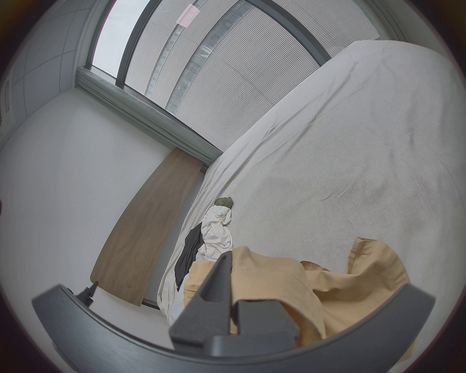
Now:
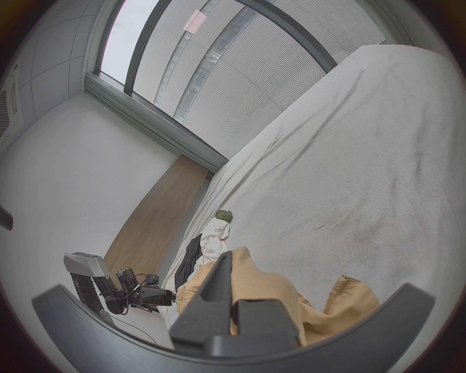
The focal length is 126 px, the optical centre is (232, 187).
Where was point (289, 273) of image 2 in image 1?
[302, 246]
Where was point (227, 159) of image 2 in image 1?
[222, 151]
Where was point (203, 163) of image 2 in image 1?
[198, 156]
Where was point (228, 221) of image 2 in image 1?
[230, 207]
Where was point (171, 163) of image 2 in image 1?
[164, 156]
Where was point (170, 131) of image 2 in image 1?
[164, 123]
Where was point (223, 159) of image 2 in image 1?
[218, 151]
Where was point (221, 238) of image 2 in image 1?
[223, 224]
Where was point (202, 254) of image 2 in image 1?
[203, 242]
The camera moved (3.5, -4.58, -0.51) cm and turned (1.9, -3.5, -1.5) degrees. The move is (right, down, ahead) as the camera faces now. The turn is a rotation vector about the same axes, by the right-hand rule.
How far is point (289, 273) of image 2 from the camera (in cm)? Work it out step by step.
Match in image 1: (302, 246)
Lens distortion: too large to triangulate
Estimated depth ≈ 21.0 cm
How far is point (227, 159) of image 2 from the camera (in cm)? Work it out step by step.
Match in image 1: (222, 151)
Lens distortion: small
Without the rotation = (222, 151) rotated by (-1.9, 3.5, 1.5) degrees = (231, 155)
Shift in x = 231 - 227 = 4 px, too small to triangulate
Estimated depth ≈ 145.5 cm
